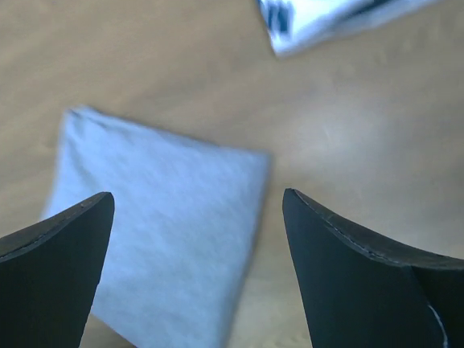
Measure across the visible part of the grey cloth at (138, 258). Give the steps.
Actual span ≈ 22.7 cm
Endpoints: (119, 332), (171, 133)
Span in pixels = √((171 - 119)² + (332 - 133)²) = 206 px
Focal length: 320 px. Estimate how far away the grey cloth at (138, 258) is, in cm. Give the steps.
Distance = focal length × actual span / span in pixels = 320 × 22.7 / 206 = 35.3 cm
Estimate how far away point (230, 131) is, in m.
0.325
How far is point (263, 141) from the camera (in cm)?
31.5
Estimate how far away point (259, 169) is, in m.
0.314
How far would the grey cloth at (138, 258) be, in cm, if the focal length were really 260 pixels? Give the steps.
Distance = focal length × actual span / span in pixels = 260 × 22.7 / 206 = 28.7 cm
